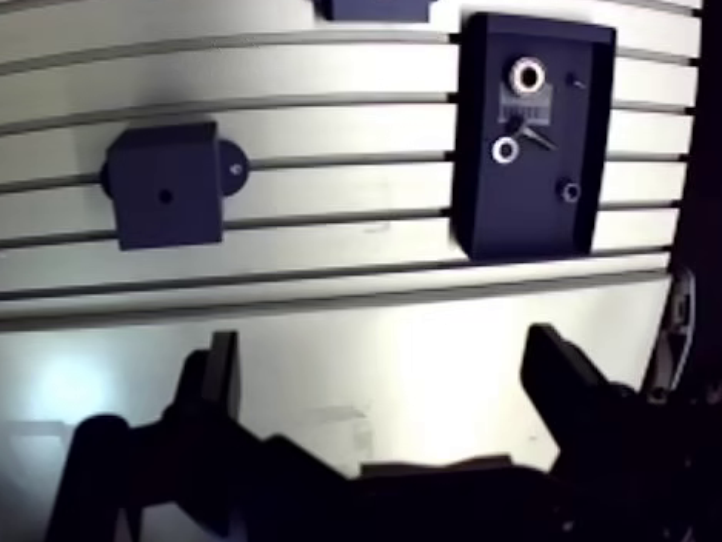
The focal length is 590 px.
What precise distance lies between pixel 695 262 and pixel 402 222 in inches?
69.84

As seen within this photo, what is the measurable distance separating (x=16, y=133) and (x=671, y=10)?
60.5cm

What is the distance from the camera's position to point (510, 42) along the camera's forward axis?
0.45 m

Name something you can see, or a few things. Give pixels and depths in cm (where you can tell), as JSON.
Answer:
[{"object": "bearing", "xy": [528, 80], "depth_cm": 46.5}, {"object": "smaller ring", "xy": [504, 150]}, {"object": "smallest ring", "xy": [568, 191]}, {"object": "dark tray", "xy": [525, 225], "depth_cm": 52.7}]

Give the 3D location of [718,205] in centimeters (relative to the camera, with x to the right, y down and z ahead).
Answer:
(125.7, -22.4, 178.3)

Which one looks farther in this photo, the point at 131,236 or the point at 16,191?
the point at 16,191

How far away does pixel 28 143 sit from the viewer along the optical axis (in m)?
0.41

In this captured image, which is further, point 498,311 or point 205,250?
point 498,311

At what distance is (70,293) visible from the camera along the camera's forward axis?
47.4 centimetres

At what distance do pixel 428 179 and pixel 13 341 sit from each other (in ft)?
1.30

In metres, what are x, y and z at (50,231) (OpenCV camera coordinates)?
(-0.258, -0.034, 0.444)

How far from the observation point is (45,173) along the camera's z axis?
1.388 feet

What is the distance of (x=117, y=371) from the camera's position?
1.640 ft

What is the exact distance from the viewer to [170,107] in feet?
1.42

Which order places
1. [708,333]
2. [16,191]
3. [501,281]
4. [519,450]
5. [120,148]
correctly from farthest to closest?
[708,333] > [519,450] > [501,281] > [16,191] > [120,148]

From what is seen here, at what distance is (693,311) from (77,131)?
0.65m

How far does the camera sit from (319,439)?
0.58 meters

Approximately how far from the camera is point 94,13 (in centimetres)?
38.1
